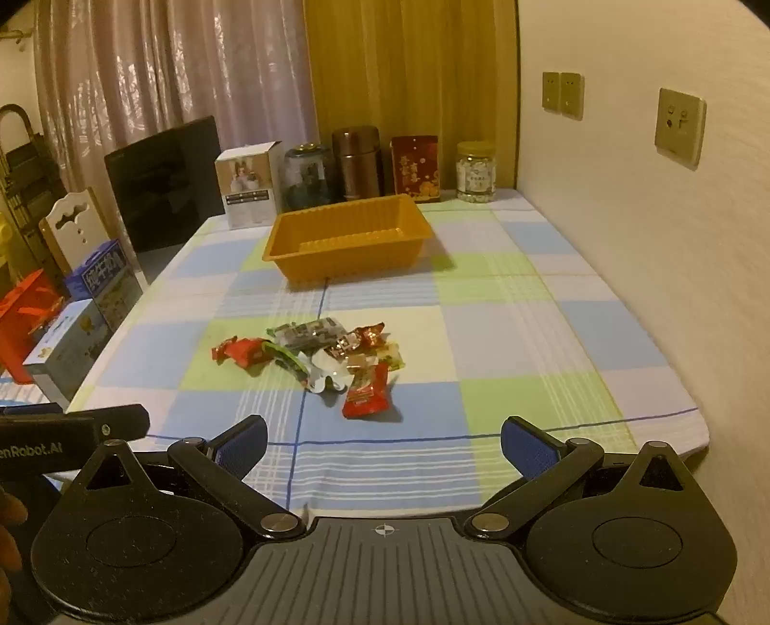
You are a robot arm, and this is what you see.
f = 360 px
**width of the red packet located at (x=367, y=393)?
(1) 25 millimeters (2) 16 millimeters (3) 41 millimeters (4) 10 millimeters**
(3) 41 millimeters

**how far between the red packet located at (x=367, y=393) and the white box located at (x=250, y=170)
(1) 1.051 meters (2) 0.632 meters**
(2) 0.632 meters

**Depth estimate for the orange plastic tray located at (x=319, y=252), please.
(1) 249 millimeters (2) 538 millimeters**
(2) 538 millimeters

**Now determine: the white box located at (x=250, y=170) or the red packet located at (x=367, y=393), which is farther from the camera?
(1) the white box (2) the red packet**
(1) the white box

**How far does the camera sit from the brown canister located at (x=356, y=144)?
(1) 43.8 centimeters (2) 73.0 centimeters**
(2) 73.0 centimeters

